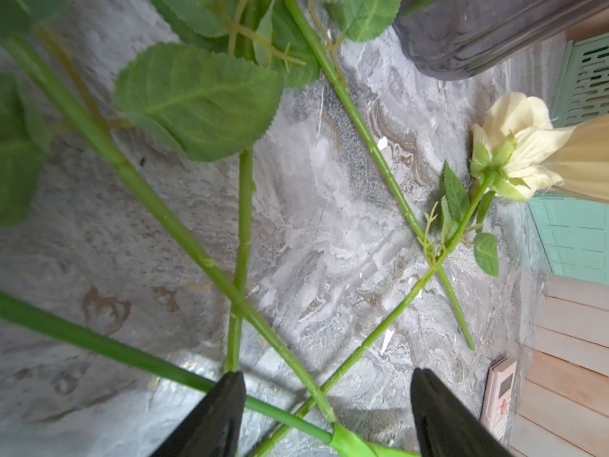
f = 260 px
Euclidean distance, fingertips → the thin green stem at (48,84)? 115 millimeters.
